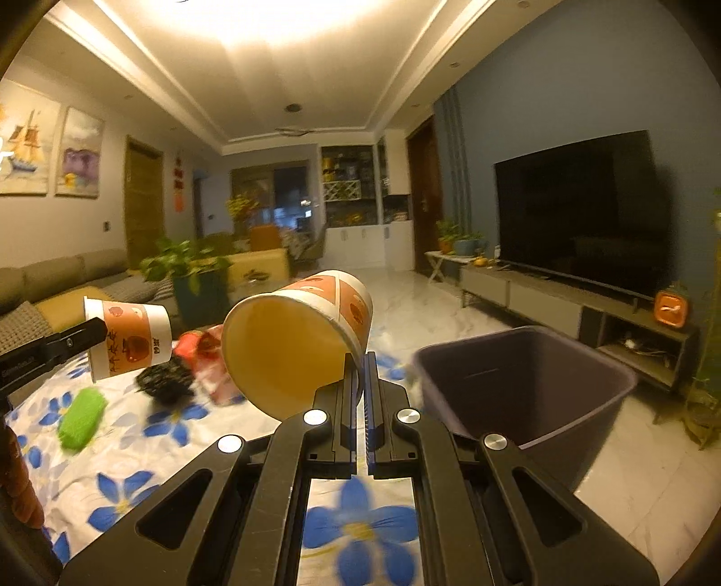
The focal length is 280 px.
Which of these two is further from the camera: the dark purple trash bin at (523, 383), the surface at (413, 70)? The surface at (413, 70)
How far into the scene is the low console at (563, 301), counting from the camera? About 1.2m
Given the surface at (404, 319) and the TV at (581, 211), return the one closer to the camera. The TV at (581, 211)
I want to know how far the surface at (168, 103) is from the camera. About 2.0m
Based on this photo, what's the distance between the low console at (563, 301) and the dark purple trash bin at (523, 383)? About 1.2m
